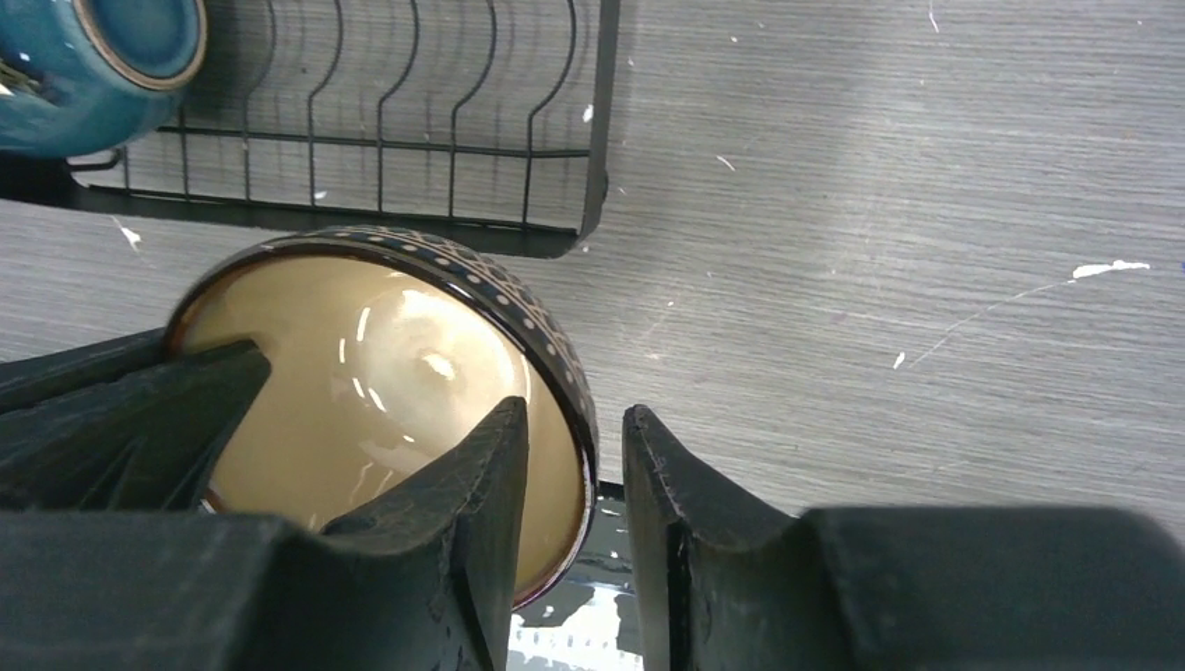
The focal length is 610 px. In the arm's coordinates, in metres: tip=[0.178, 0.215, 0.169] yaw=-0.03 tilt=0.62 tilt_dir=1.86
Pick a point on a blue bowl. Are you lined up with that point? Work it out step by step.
Blue bowl: at (101, 56)
Where the gripper would land if lowered vertically: (573, 416)
Offset right in the picture ≈ -0.187 m
Offset up in the picture ≈ 0.098 m
Picture right, in the arm's axes = (cos(yaw), sin(yaw)) = (cos(-0.03), sin(-0.03)) = (1.000, -0.030)
Picture up, in the arm's axes = (-sin(yaw), cos(yaw)) = (0.030, 1.000)
Move = offset right × picture right + offset up × picture up = -0.187 × (1.000, -0.030) + 0.098 × (0.030, 1.000) = (-0.184, 0.104) m
Target = tip + move = (0.178, 0.215) + (-0.184, 0.104) = (-0.006, 0.319) m
Length of the move = √((-0.184)² + 0.104²) = 0.211 m
Lined up (within 0.02 m)? 0.211 ≥ 0.02, so no
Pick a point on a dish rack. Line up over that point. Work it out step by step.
Dish rack: at (389, 112)
Where the gripper would land if lowered vertically: (573, 416)
Offset right in the picture ≈ -0.123 m
Offset up in the picture ≈ 0.083 m
Picture right, in the arm's axes = (cos(yaw), sin(yaw)) = (cos(-0.03), sin(-0.03)) = (1.000, -0.030)
Picture up, in the arm's axes = (-sin(yaw), cos(yaw)) = (0.030, 1.000)
Move = offset right × picture right + offset up × picture up = -0.123 × (1.000, -0.030) + 0.083 × (0.030, 1.000) = (-0.121, 0.087) m
Target = tip + move = (0.178, 0.215) + (-0.121, 0.087) = (0.057, 0.302) m
Length of the move = √((-0.121)² + 0.087²) = 0.149 m
Lined up before moving (within 0.02 m)? 0.149 ≥ 0.02, so no
